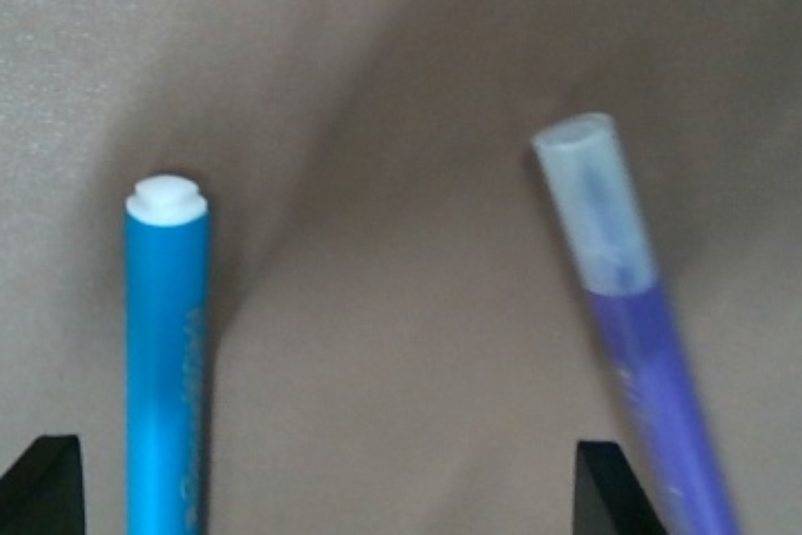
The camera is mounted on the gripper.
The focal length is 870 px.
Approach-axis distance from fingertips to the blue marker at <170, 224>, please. Approx. 0.8 centimeters.
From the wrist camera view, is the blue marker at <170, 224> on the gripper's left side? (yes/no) Yes.
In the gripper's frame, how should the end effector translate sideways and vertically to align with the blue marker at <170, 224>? 3.2 centimeters left / 4.5 centimeters up.
